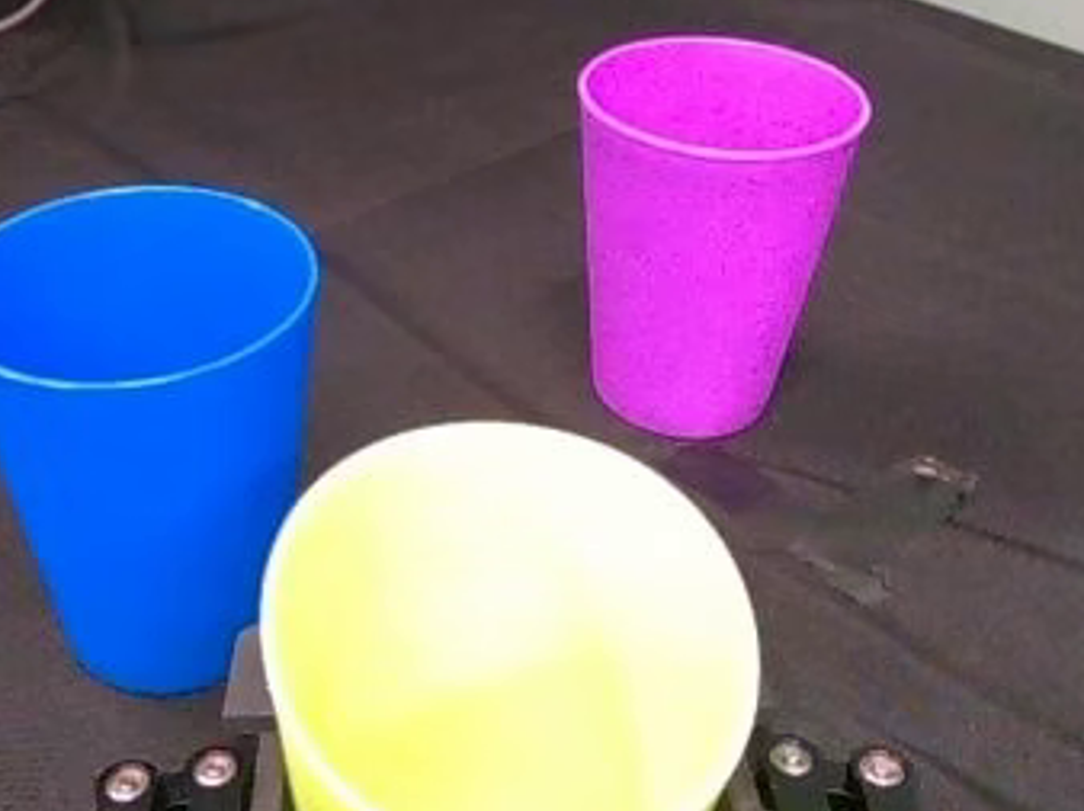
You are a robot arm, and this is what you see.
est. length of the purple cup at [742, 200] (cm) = 9.5
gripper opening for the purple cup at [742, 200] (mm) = 52
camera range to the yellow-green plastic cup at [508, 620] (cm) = 17.8
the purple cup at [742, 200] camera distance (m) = 0.256
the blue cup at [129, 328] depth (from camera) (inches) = 9.9
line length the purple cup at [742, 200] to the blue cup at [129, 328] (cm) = 12.6
